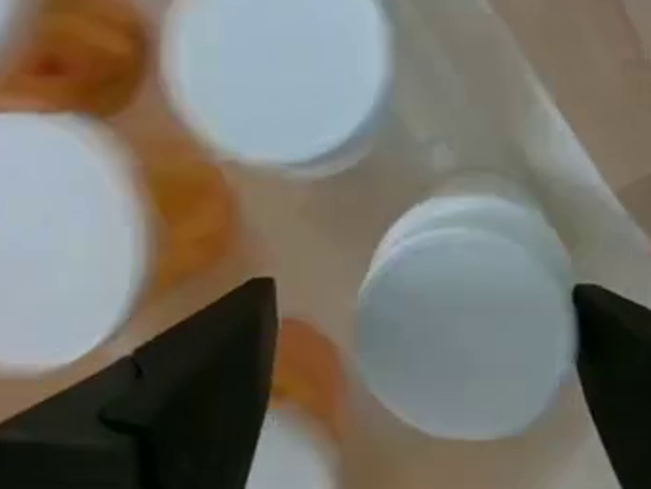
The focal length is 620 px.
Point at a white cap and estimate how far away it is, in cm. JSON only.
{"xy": [16, 225], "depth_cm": 11.0}
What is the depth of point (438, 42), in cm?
17.7
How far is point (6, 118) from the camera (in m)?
0.11
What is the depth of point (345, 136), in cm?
10.2
